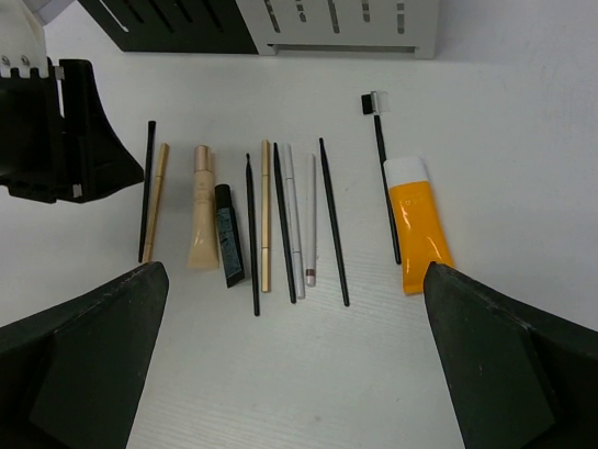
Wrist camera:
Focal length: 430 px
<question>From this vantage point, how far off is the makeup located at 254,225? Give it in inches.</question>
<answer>16.0</answer>
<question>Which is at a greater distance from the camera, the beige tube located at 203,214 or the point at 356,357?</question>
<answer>beige tube located at 203,214</answer>
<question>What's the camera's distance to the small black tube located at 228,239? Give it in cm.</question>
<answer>39.1</answer>
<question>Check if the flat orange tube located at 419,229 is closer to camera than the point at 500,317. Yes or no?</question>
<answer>No</answer>
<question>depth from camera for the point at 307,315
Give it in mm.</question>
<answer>371</answer>
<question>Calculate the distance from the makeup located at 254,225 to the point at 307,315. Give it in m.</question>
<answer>0.098</answer>
